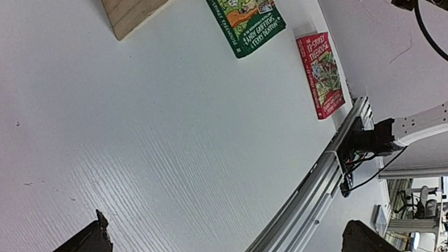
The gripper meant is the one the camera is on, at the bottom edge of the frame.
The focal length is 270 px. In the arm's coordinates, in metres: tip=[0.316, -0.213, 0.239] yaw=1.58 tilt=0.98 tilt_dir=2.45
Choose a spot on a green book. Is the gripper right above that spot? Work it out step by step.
Green book: pixel (246, 13)
Spot straight below the gripper: (78, 186)
Gap right in the image ≈ 0.232 m
Gap up in the image ≈ 0.284 m
Image right, in the arm's axes = (cos(yaw), sin(yaw)) = (cos(1.58), sin(1.58)) = (-0.009, 1.000)
Image up, in the arm's axes = (-sin(yaw), cos(yaw)) = (-1.000, -0.009)
Move = gap right × image right + gap up × image up = 0.232 × (-0.009, 1.000) + 0.284 × (-1.000, -0.009) = (-0.286, 0.229) m
New position = tip + move = (0.316, -0.213) + (-0.286, 0.229) = (0.030, 0.016) m
Distance to move = √((-0.286)² + 0.229²) = 0.366 m
Lined up (within 0.02 m)? 0.366 ≥ 0.02, so no
